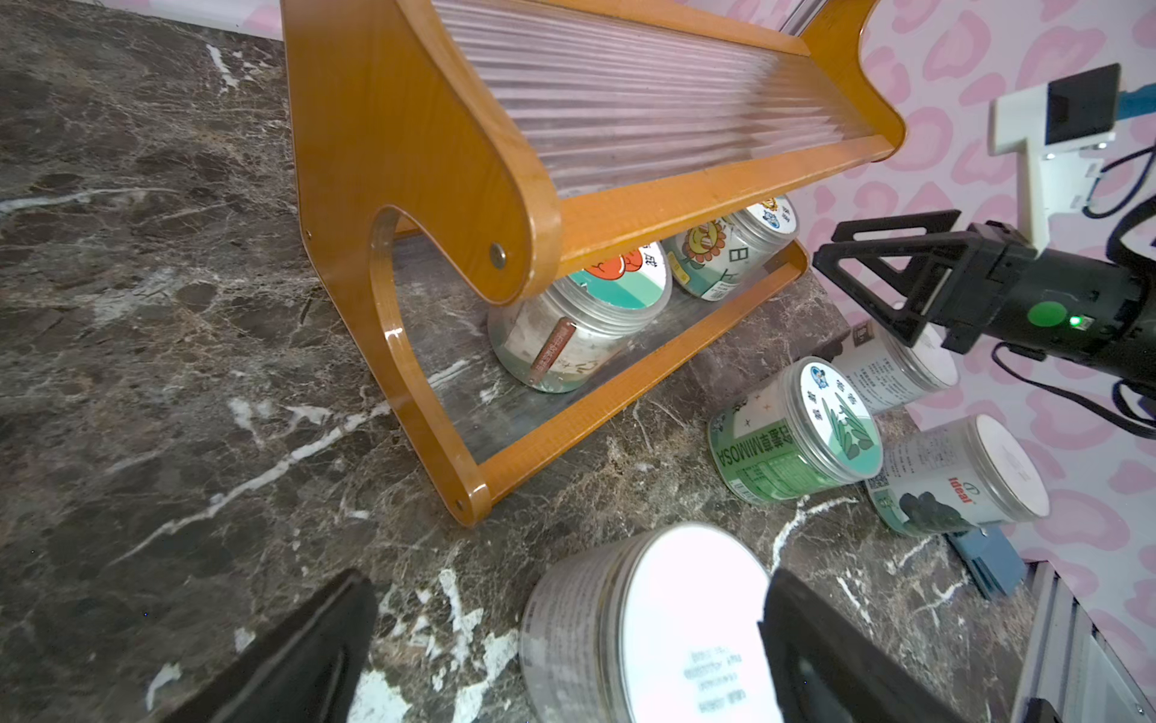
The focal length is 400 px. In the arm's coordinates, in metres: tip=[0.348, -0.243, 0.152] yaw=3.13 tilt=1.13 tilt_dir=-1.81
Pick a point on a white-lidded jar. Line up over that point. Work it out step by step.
White-lidded jar: pixel (957, 480)
Going straight down, the gripper lands at: (445, 626)
Gap right in the picture ≈ 0.401 m
Gap up in the picture ≈ 0.102 m
Picture right, in the arm's axes = (cos(yaw), sin(yaw)) = (cos(3.13), sin(3.13)) = (-1.000, 0.012)
Picture up, in the arm's axes = (-sin(yaw), cos(yaw)) = (-0.012, -1.000)
Move = gap right · picture right + gap up · picture up = 0.401 · (-1.000, 0.012) + 0.102 · (-0.012, -1.000) = (-0.402, -0.097) m
Target = tip + move = (0.348, -0.243) + (-0.402, -0.097) = (-0.054, -0.340) m
Distance to move = √((-0.402)² + (-0.097)²) = 0.414 m
Lined up to begin with (within 0.02 m)? 0.414 ≥ 0.02, so no
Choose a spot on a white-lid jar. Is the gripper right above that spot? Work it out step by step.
White-lid jar: pixel (556, 335)
Going straight down, the gripper lands at: (445, 626)
Gap right in the picture ≈ 0.024 m
Gap up in the picture ≈ 0.120 m
Picture right, in the arm's axes = (cos(yaw), sin(yaw)) = (cos(3.13), sin(3.13)) = (-1.000, 0.012)
Picture up, in the arm's axes = (-sin(yaw), cos(yaw)) = (-0.012, -1.000)
Move = gap right · picture right + gap up · picture up = 0.024 · (-1.000, 0.012) + 0.120 · (-0.012, -1.000) = (-0.025, -0.120) m
Target = tip + move = (0.348, -0.243) + (-0.025, -0.120) = (0.323, -0.363) m
Distance to move = √((-0.025)² + (-0.120)²) = 0.123 m
Lined up (within 0.02 m)? 0.123 ≥ 0.02, so no
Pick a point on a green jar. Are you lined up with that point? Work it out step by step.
Green jar: pixel (796, 435)
Going straight down, the gripper lands at: (445, 626)
Gap right in the picture ≈ 0.198 m
Gap up in the picture ≈ 0.099 m
Picture right, in the arm's axes = (cos(yaw), sin(yaw)) = (cos(3.13), sin(3.13)) = (-1.000, 0.012)
Picture up, in the arm's axes = (-sin(yaw), cos(yaw)) = (-0.012, -1.000)
Move = gap right · picture right + gap up · picture up = 0.198 · (-1.000, 0.012) + 0.099 · (-0.012, -1.000) = (-0.199, -0.097) m
Target = tip + move = (0.348, -0.243) + (-0.199, -0.097) = (0.149, -0.340) m
Distance to move = √((-0.199)² + (-0.097)²) = 0.221 m
Lined up (within 0.02 m)? 0.221 ≥ 0.02, so no
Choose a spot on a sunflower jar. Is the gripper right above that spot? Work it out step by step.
Sunflower jar: pixel (732, 244)
Going straight down, the gripper lands at: (445, 626)
Gap right in the picture ≈ 0.180 m
Gap up in the picture ≈ 0.253 m
Picture right, in the arm's axes = (cos(yaw), sin(yaw)) = (cos(3.13), sin(3.13)) = (-1.000, 0.012)
Picture up, in the arm's axes = (-sin(yaw), cos(yaw)) = (-0.012, -1.000)
Move = gap right · picture right + gap up · picture up = 0.180 · (-1.000, 0.012) + 0.253 · (-0.012, -1.000) = (-0.183, -0.251) m
Target = tip + move = (0.348, -0.243) + (-0.183, -0.251) = (0.165, -0.494) m
Distance to move = √((-0.183)² + (-0.251)²) = 0.311 m
Lined up (within 0.02 m)? 0.311 ≥ 0.02, so no
